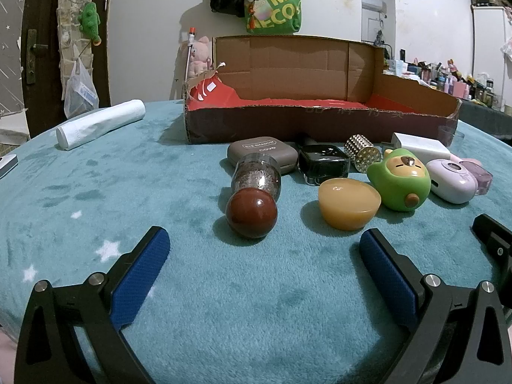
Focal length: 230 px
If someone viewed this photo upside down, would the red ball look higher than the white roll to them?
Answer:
Yes
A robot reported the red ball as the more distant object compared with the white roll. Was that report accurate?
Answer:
No
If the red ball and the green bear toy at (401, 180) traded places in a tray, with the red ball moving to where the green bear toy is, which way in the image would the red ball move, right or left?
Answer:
Right
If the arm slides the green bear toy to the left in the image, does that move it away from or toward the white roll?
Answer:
Toward
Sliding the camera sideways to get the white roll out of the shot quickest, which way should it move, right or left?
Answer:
Right
